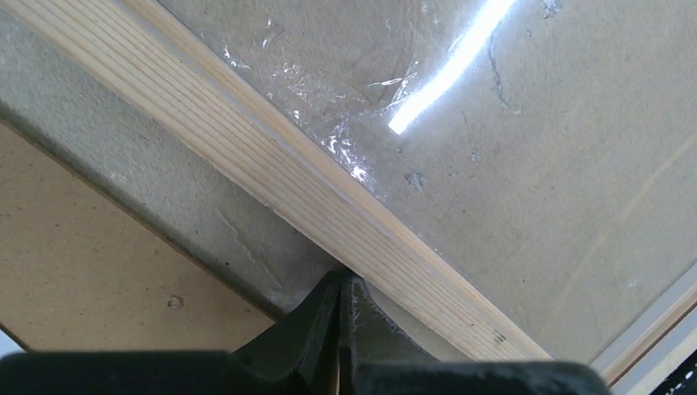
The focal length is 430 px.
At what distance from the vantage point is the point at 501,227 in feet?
0.530

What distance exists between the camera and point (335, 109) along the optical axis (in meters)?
0.127

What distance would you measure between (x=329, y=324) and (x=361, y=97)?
67 millimetres

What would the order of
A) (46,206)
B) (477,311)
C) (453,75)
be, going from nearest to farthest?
1. (46,206)
2. (453,75)
3. (477,311)

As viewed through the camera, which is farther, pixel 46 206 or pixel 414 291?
pixel 414 291

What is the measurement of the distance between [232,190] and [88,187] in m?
0.037

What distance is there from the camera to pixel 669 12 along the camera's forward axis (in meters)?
0.147

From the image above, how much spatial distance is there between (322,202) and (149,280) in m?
0.056

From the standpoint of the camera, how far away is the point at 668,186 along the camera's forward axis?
18.0 cm

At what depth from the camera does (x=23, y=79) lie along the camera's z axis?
10.4 centimetres

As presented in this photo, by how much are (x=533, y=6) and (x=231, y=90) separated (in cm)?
9.7

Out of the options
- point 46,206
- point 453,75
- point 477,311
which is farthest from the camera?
point 477,311

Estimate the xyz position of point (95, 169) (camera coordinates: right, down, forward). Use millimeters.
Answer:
(-68, -7, 115)

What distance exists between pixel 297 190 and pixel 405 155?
39 millimetres

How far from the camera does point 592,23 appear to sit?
14.0 cm

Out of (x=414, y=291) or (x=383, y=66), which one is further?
(x=414, y=291)

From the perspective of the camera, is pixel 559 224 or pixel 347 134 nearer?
pixel 347 134

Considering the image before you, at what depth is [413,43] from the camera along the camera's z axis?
0.414 feet

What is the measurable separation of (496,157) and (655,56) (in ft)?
0.236

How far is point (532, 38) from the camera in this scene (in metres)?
0.136

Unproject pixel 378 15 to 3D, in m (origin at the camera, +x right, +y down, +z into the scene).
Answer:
(0.009, -0.052, 0.121)

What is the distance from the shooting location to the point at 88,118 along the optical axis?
0.362 ft

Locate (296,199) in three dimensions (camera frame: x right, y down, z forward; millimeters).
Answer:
(-15, 1, 122)
